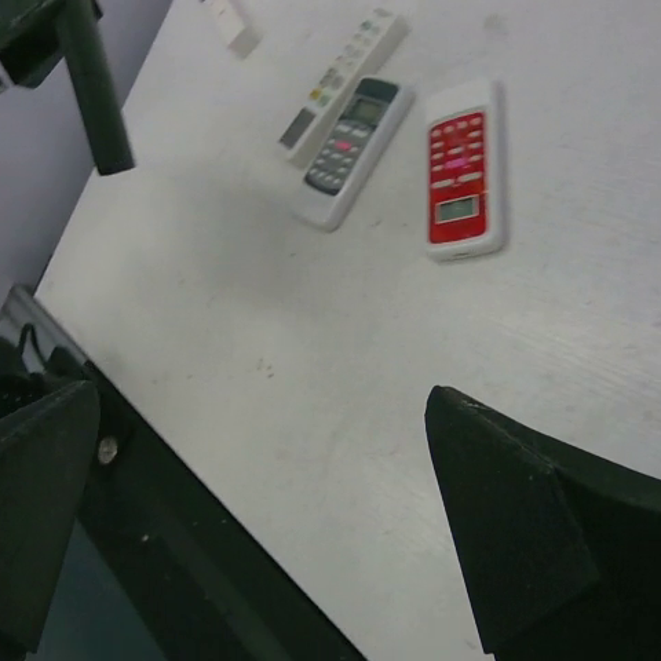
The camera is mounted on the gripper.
If the left and right halves of the photo were swapped, would the red-faced white remote end up in the right half?
(A) no (B) yes
Answer: A
Suppose the red-faced white remote gets flicked horizontally so it leaves the picture as soon as possible. Does it go right or left?
(A) left (B) right
Answer: B
